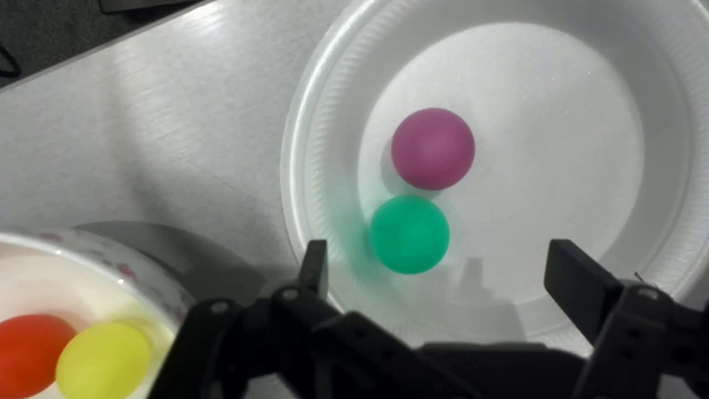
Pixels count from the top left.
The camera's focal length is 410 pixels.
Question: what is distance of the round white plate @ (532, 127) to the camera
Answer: 8.6 inches

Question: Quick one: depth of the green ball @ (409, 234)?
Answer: 7.9 inches

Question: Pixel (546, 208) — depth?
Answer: 9.0 inches

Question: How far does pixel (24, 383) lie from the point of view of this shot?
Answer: 7.8 inches

